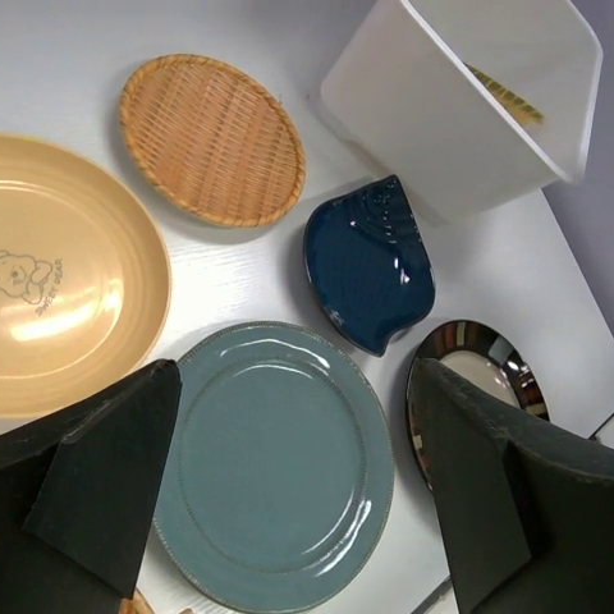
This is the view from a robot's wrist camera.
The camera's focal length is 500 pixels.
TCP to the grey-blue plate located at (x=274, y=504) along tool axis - 4.7 cm
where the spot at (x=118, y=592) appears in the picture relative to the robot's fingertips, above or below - below
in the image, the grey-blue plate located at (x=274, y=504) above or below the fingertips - below
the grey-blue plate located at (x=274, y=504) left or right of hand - left
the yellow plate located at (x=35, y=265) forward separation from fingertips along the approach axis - 16.6 cm
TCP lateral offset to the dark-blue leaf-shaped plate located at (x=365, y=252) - 6.0 cm right
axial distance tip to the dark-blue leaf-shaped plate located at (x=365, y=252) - 28.9 cm
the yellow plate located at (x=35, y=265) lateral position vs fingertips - 18.9 cm left
